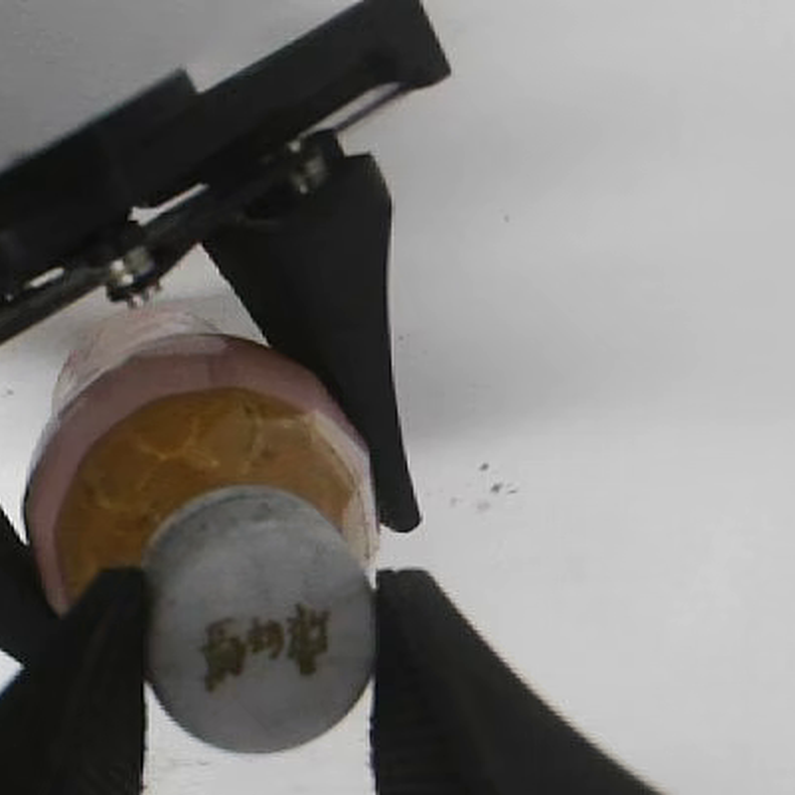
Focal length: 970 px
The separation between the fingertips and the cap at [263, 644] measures 0.009 m.
